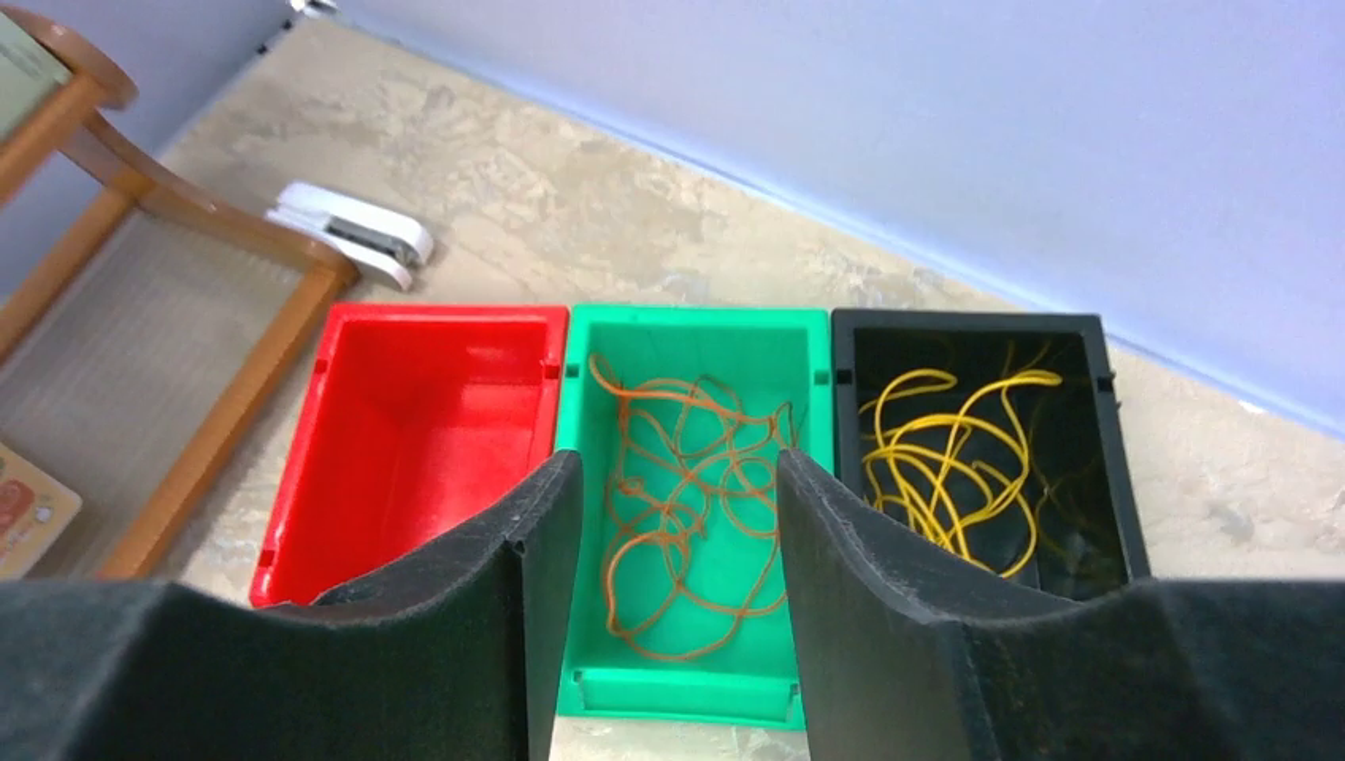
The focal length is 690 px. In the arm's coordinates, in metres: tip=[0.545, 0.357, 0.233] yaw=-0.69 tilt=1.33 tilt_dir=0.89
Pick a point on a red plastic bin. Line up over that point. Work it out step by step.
Red plastic bin: pixel (427, 419)
Going straight down, the gripper lands at: (710, 601)
Error right in the image ≈ -0.159 m
Error up in the image ≈ 0.102 m
Image right, in the arm's axes = (cos(yaw), sin(yaw)) = (cos(-0.69), sin(-0.69)) = (0.771, -0.637)
Image up, in the arm's axes = (-sin(yaw), cos(yaw)) = (0.637, 0.771)
Move = error right * image right + error up * image up = -0.159 * (0.771, -0.637) + 0.102 * (0.637, 0.771) = (-0.058, 0.180) m
New position = tip + move = (0.545, 0.357) + (-0.058, 0.180) = (0.487, 0.537) m
Length of the move = sqrt((-0.058)^2 + 0.180^2) = 0.189 m
Lined up to begin with (within 0.02 m)? 0.189 >= 0.02, so no
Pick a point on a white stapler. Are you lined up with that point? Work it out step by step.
White stapler: pixel (384, 241)
Going straight down, the gripper lands at: (710, 601)
Error right in the image ≈ -0.194 m
Error up in the image ≈ 0.210 m
Image right, in the arm's axes = (cos(yaw), sin(yaw)) = (cos(-0.69), sin(-0.69)) = (0.771, -0.637)
Image up, in the arm's axes = (-sin(yaw), cos(yaw)) = (0.637, 0.771)
Move = error right * image right + error up * image up = -0.194 * (0.771, -0.637) + 0.210 * (0.637, 0.771) = (-0.016, 0.285) m
New position = tip + move = (0.545, 0.357) + (-0.016, 0.285) = (0.529, 0.642) m
Length of the move = sqrt((-0.016)^2 + 0.285^2) = 0.285 m
Lined up (within 0.02 m)? 0.285 >= 0.02, so no
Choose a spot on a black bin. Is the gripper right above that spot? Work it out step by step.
Black bin: pixel (977, 347)
Going straight down, the gripper lands at: (710, 601)
Error right in the image ≈ 0.128 m
Error up in the image ≈ 0.103 m
Image right, in the arm's axes = (cos(yaw), sin(yaw)) = (cos(-0.69), sin(-0.69)) = (0.771, -0.637)
Image up, in the arm's axes = (-sin(yaw), cos(yaw)) = (0.637, 0.771)
Move = error right * image right + error up * image up = 0.128 * (0.771, -0.637) + 0.103 * (0.637, 0.771) = (0.164, -0.002) m
New position = tip + move = (0.545, 0.357) + (0.164, -0.002) = (0.709, 0.355) m
Length of the move = sqrt(0.164^2 + (-0.002)^2) = 0.164 m
Lined up (within 0.02 m)? 0.164 >= 0.02, so no
